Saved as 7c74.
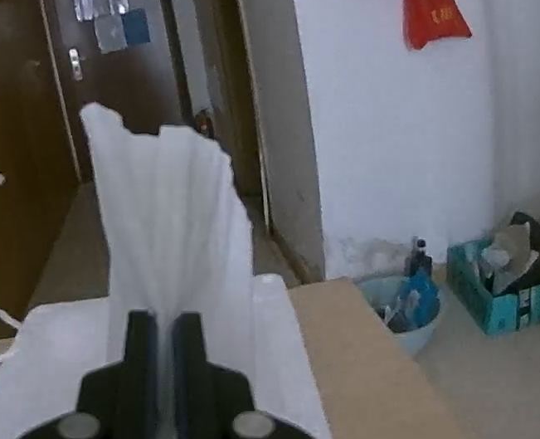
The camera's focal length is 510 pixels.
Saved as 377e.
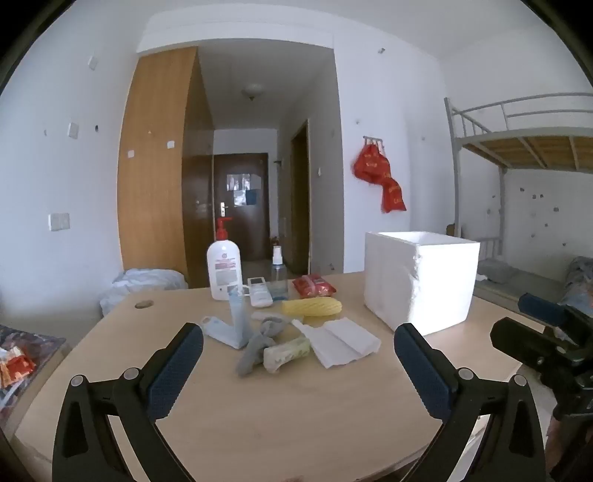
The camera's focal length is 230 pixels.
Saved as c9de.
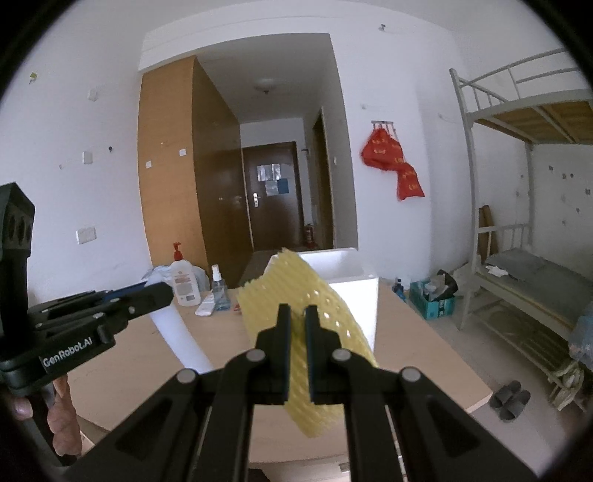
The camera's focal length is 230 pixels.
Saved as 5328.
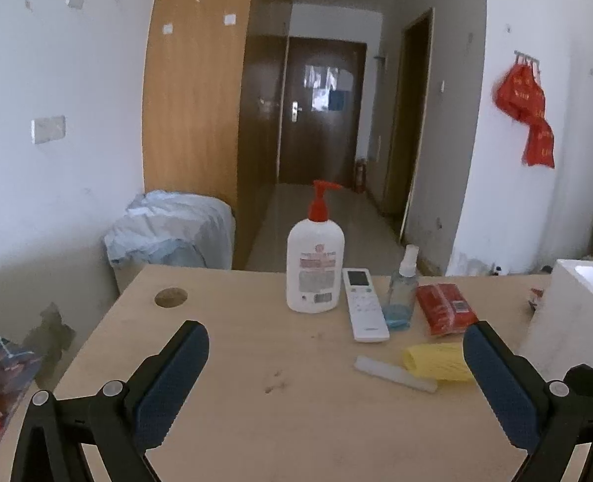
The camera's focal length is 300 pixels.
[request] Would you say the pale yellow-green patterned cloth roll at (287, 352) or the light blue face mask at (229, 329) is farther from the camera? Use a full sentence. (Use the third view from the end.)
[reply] Depth comparison of the pale yellow-green patterned cloth roll at (287, 352) and the light blue face mask at (229, 329): the farther is the light blue face mask.
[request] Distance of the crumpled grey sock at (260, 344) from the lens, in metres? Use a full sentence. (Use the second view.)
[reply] Relative to the camera, the crumpled grey sock at (260, 344) sits at a depth of 0.28 metres.
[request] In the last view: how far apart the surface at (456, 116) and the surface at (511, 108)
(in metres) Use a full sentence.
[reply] The straight-line distance between the surface at (456, 116) and the surface at (511, 108) is 0.38 metres.
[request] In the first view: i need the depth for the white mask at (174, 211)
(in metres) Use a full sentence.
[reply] The z-distance from the camera to the white mask at (174, 211) is 0.14 metres.
